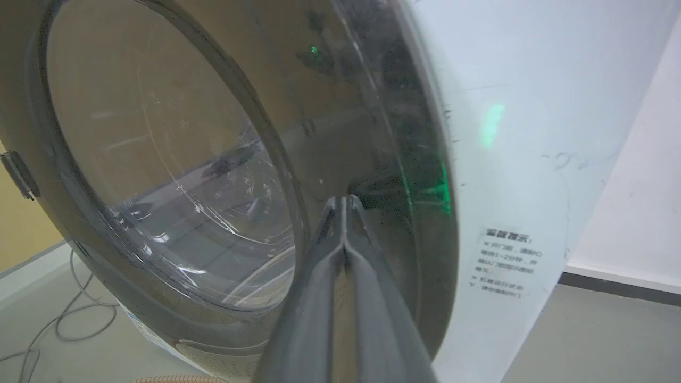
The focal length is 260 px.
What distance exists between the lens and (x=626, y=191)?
0.542 meters

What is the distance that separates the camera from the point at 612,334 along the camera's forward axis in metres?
0.572

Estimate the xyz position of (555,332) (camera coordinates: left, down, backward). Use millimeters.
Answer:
(-514, 339, -589)

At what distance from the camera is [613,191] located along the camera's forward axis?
552 mm

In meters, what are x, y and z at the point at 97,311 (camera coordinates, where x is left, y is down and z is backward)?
(0.648, 0.329, -0.668)

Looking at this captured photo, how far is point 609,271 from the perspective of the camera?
635mm

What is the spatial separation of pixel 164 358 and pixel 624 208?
3.604 ft

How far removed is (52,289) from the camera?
2.390 feet

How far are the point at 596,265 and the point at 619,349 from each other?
0.198 metres

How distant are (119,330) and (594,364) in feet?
3.614

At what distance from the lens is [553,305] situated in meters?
0.648

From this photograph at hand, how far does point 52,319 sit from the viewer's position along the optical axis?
2.097 feet

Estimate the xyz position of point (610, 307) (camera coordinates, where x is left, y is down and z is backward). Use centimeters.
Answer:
(-70.8, 30.8, -63.2)

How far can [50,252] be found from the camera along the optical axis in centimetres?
80.8

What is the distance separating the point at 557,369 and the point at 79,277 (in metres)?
1.301

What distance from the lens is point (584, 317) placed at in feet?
2.018
